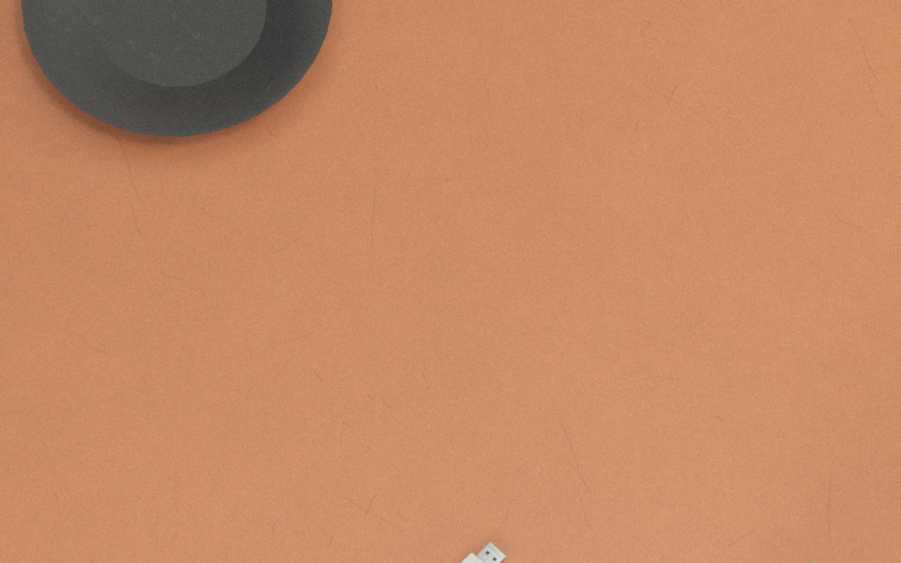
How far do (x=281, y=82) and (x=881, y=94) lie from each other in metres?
0.35

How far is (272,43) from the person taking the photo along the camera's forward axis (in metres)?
1.85

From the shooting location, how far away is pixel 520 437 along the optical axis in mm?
1765

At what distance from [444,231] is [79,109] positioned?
223 millimetres

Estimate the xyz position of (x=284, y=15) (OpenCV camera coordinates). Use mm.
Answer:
(-96, -154, 1854)

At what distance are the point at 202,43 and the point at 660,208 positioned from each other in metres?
0.28

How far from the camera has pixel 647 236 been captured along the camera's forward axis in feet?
5.95

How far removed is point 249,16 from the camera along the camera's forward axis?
1.86 metres

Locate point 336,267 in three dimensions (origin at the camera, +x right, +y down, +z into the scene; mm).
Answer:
(-64, -8, 1802)

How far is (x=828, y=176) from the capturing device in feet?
6.00

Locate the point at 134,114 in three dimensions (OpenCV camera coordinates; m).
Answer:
(-0.180, -0.095, 1.821)

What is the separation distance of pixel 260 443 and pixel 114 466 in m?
0.08

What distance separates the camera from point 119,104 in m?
1.82

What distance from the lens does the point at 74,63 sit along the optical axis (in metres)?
1.84

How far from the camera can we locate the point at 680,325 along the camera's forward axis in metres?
1.79

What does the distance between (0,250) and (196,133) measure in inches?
5.06

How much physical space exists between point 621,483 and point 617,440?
0.03 metres

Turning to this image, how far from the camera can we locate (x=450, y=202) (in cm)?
181.9
